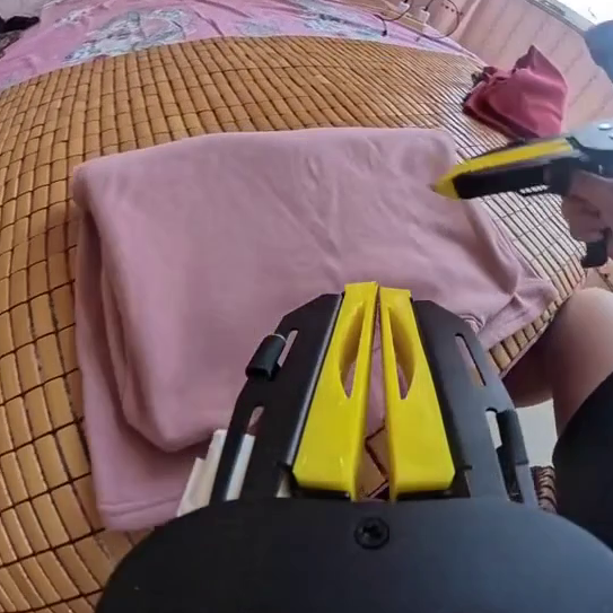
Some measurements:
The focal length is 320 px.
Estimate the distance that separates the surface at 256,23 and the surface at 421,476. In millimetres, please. 996
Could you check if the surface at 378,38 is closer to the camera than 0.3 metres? nope
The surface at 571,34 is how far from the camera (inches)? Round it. 30
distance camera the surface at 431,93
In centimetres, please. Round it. 60
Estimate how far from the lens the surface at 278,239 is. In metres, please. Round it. 0.30
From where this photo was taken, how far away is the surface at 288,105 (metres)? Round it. 0.46
